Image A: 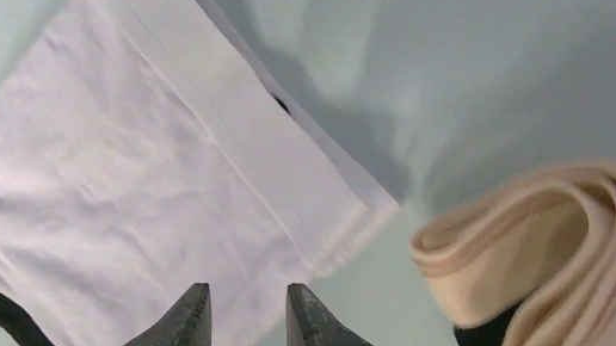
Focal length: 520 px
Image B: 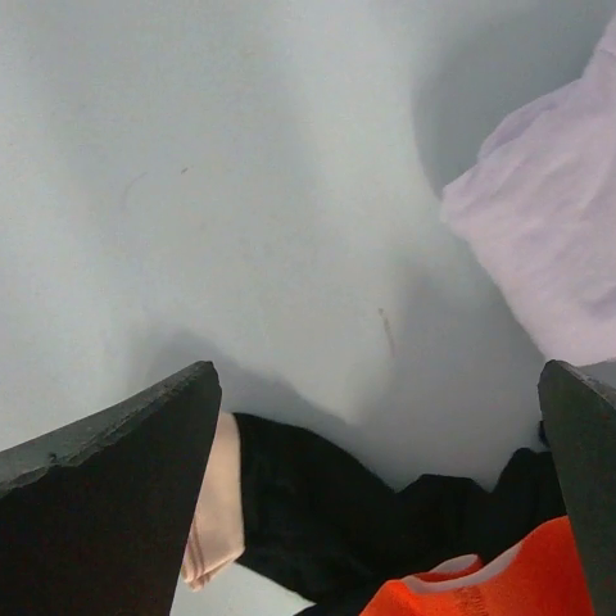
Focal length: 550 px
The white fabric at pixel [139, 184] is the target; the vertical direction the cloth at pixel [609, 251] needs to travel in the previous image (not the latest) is up.
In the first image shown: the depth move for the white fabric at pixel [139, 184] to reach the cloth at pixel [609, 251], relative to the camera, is closer
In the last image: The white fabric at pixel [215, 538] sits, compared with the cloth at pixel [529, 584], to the left in the photo.
